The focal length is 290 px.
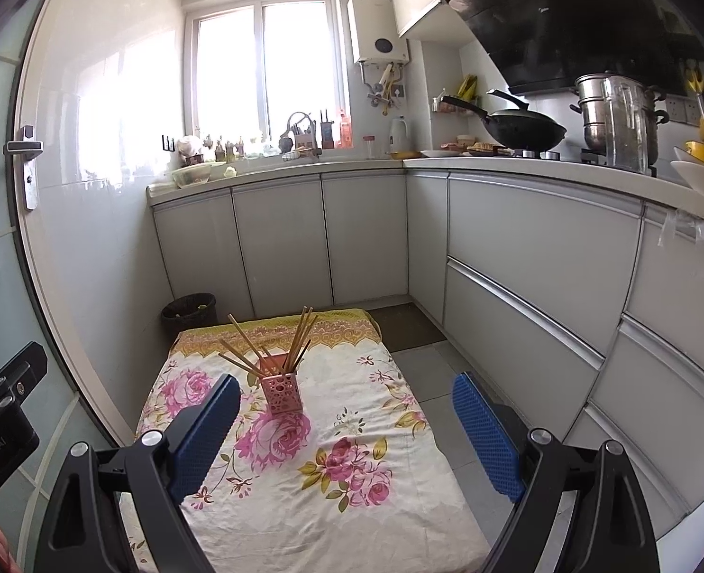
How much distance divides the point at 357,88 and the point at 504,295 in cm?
158.1

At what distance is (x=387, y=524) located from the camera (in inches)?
12.29

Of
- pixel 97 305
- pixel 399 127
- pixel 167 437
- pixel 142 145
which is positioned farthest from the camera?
pixel 399 127

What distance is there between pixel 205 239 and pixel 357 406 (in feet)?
3.458

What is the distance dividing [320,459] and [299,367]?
0.909ft

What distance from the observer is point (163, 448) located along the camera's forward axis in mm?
64

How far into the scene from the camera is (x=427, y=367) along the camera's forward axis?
111.7 cm

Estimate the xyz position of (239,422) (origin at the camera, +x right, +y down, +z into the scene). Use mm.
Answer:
(-232, 277, 523)

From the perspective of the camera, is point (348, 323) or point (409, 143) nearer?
point (348, 323)

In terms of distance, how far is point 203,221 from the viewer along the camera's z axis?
118.1cm

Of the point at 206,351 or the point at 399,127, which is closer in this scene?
the point at 206,351

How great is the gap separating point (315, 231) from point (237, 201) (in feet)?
1.261

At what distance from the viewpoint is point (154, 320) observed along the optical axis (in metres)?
1.022

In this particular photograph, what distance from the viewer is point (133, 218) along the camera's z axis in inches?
36.20

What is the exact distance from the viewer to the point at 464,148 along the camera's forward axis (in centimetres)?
143.5

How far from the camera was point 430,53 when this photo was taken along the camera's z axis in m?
1.297

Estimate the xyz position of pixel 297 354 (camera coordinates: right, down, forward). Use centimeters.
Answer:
(-10.1, 12.6, 52.8)
